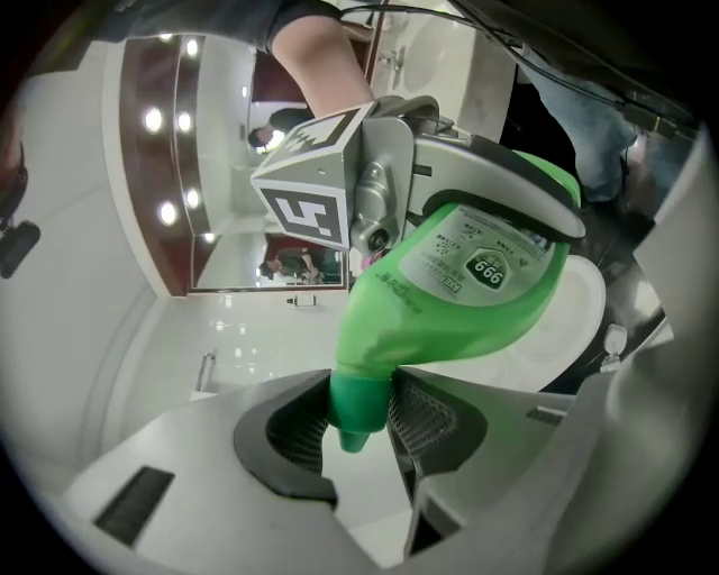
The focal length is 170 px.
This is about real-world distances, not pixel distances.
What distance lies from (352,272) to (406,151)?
1.040 metres

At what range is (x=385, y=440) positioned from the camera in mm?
524

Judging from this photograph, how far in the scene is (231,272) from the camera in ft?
3.309

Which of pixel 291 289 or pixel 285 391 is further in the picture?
pixel 291 289

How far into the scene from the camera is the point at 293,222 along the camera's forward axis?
13.0cm

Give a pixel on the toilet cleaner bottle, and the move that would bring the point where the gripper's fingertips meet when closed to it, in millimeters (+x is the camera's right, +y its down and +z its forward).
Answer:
(472, 298), offset (50, -47, -33)

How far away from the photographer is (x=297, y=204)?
0.115 metres

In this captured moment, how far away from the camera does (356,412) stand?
65 mm

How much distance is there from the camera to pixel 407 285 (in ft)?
0.295

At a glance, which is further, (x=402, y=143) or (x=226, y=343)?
(x=226, y=343)

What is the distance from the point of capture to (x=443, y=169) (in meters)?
0.089

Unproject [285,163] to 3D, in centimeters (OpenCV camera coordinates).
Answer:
(-4.8, -8.2, 9.4)

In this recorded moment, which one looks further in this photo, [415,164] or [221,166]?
[221,166]

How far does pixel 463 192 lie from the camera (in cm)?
9.4

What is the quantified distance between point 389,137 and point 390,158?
0.014 meters

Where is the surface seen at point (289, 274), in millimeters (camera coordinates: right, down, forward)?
(-459, -74, 1091)

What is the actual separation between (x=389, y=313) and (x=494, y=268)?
0.064 m

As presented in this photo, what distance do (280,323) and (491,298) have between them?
929mm
